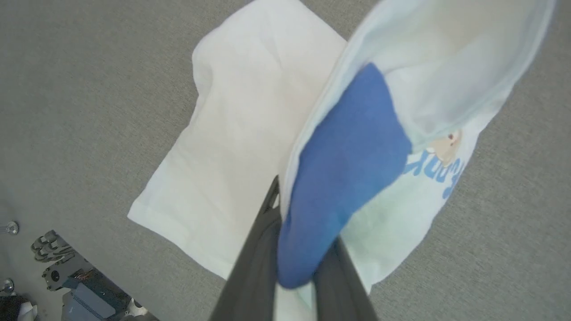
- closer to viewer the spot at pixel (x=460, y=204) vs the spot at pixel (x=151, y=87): The spot at pixel (x=460, y=204)
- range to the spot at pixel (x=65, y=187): 22.0 centimeters
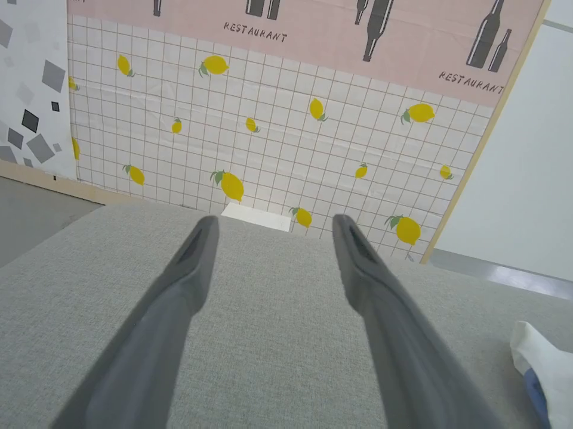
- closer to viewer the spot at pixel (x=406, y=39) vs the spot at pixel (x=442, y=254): The spot at pixel (x=406, y=39)
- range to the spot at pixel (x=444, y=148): 87.6 centimeters
